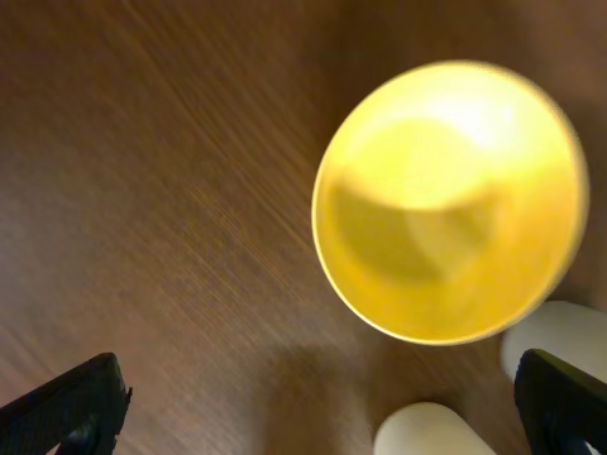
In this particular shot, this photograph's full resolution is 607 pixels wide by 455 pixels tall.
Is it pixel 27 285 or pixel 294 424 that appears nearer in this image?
pixel 27 285

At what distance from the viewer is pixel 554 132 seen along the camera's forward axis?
0.17 meters

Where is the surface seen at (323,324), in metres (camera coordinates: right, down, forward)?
(0.011, 0.054, 0.231)

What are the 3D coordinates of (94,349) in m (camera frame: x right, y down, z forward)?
(-0.112, 0.066, 0.226)

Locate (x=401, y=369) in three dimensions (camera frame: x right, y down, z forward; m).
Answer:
(0.058, 0.083, 0.238)

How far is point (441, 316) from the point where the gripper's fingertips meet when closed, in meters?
0.12

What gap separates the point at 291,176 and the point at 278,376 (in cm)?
11.3

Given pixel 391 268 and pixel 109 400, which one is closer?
pixel 109 400

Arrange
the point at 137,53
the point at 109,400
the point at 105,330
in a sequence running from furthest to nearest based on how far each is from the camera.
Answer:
1. the point at 105,330
2. the point at 137,53
3. the point at 109,400

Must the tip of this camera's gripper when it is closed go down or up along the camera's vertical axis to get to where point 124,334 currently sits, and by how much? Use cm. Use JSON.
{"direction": "down", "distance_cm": 2.4}

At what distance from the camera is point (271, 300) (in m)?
0.23

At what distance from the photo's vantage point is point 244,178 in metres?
0.21

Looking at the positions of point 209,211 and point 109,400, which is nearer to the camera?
point 109,400

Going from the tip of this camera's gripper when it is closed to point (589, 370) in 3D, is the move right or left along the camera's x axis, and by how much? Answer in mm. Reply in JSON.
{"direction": "right", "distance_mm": 116}

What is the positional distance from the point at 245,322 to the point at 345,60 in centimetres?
14.9

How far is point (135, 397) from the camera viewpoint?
23.2 cm

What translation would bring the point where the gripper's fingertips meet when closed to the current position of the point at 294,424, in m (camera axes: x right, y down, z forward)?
(-0.010, 0.081, 0.145)

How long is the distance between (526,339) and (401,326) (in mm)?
82

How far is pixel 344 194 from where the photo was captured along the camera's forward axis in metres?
0.22

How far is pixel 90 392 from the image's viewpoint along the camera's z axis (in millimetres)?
84

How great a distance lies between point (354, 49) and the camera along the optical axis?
0.21 metres

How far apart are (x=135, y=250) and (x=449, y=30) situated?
19.9 centimetres

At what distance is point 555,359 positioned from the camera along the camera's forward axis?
83mm

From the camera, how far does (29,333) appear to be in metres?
0.22

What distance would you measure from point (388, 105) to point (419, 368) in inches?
5.92

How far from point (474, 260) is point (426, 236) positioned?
28 mm

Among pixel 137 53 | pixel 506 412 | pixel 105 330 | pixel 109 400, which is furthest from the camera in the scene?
pixel 506 412
